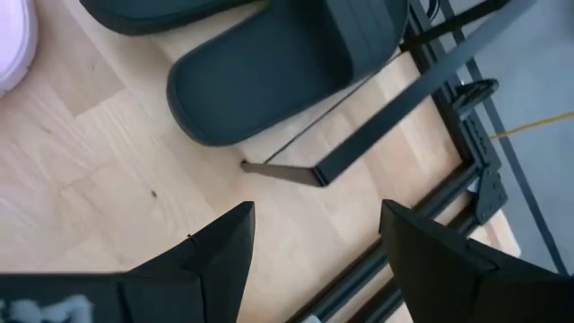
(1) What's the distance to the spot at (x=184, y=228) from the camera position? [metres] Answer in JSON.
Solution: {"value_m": 0.279}
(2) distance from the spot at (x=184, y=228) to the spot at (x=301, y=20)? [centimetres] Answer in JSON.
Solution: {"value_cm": 21.3}
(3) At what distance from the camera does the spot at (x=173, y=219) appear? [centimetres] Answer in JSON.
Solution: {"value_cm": 27.6}
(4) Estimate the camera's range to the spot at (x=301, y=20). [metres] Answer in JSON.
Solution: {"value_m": 0.229}
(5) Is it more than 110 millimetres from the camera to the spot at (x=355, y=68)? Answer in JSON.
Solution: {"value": true}
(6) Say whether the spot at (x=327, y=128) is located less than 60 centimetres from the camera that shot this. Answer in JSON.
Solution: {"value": true}
